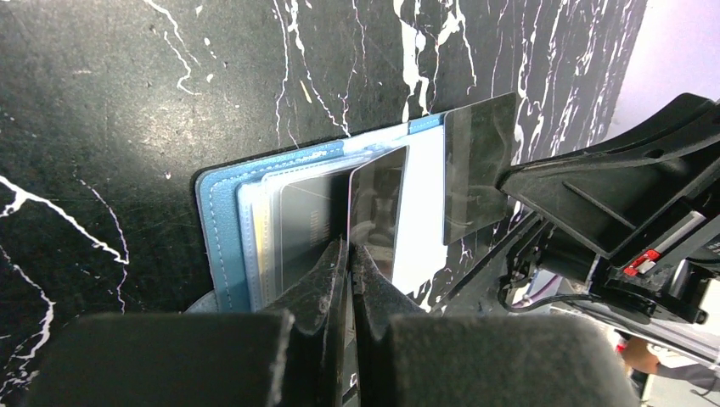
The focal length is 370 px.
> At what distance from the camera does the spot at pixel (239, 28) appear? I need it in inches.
About 4.0 in from the camera.
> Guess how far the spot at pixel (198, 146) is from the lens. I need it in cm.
The camera is 10.5 cm from the spot at pixel (198, 146).
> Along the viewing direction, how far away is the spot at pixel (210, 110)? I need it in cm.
10.4 cm, roughly.
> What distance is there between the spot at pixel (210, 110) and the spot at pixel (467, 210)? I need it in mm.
My estimate is 179 mm.
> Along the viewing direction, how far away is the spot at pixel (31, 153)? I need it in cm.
It's about 7.9 cm away.
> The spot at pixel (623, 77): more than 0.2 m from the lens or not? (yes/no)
yes
